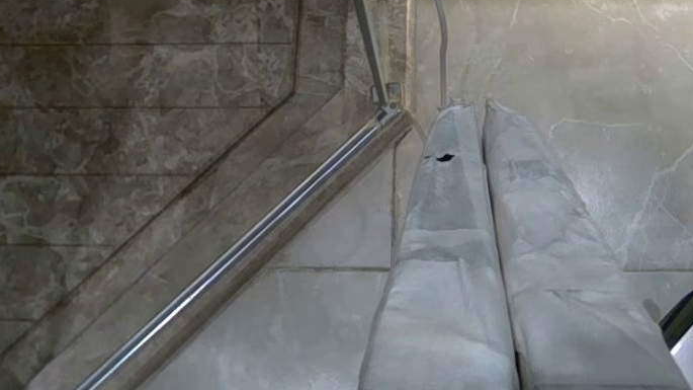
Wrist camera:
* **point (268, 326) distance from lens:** 700 millimetres
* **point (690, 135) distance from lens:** 700 millimetres
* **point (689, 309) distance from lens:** 462 millimetres
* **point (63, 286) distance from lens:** 712 millimetres
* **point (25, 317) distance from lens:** 711 millimetres
